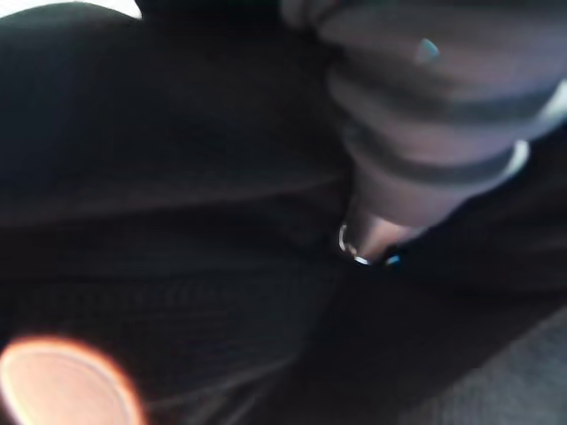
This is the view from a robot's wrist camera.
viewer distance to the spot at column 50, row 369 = 0.108 meters
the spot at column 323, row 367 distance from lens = 0.098 meters
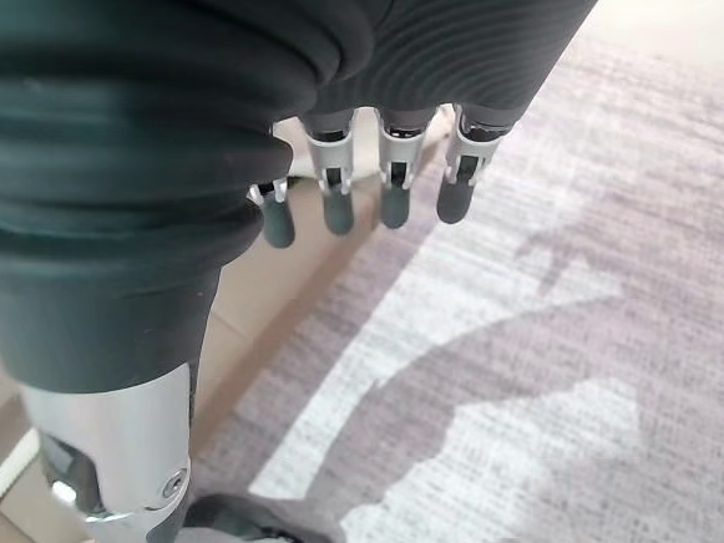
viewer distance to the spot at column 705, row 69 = 0.726 meters
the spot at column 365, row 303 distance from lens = 0.552 meters
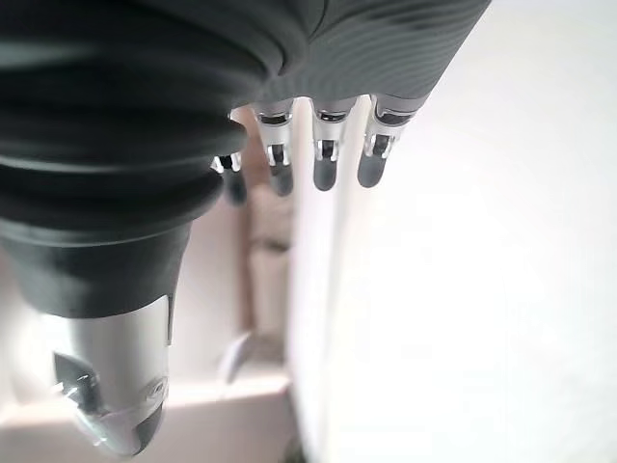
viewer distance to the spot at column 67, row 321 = 0.061 meters
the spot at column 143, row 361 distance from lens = 0.072 meters
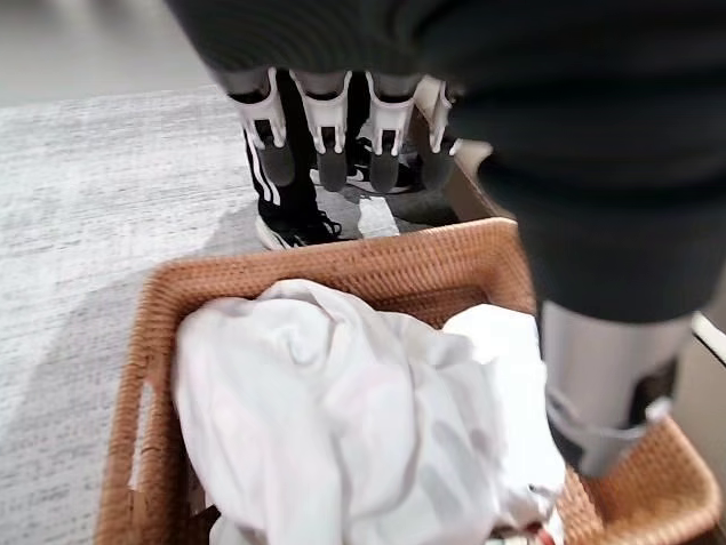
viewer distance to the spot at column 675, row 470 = 0.223 meters
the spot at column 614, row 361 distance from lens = 0.065 meters
